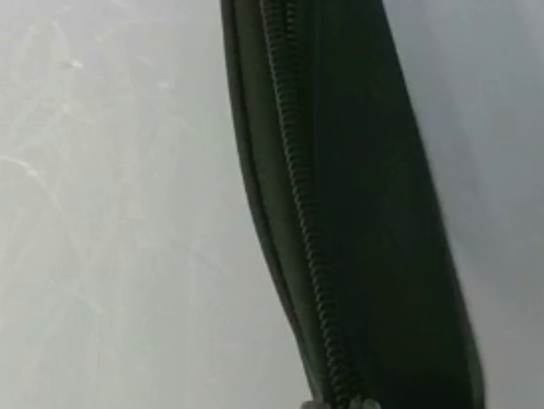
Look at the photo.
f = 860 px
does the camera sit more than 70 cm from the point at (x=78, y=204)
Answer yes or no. no
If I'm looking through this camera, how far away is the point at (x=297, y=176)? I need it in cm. ~16.1 cm
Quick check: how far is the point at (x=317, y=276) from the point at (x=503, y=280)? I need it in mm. ~270 mm
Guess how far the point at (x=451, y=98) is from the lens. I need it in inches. ~16.9 in
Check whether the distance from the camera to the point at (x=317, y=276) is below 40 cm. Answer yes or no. yes
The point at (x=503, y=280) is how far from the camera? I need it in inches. ~15.8 in
